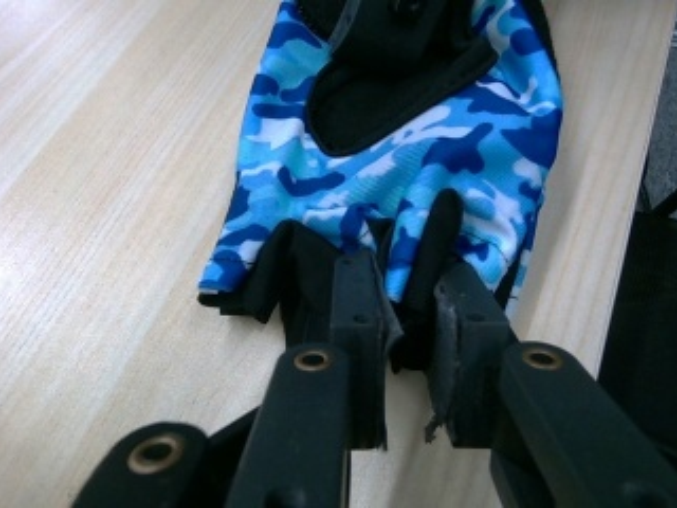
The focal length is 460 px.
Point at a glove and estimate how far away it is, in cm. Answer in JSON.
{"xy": [367, 138], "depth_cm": 9.9}
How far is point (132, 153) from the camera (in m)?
0.158
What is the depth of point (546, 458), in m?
0.053
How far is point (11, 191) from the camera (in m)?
0.158
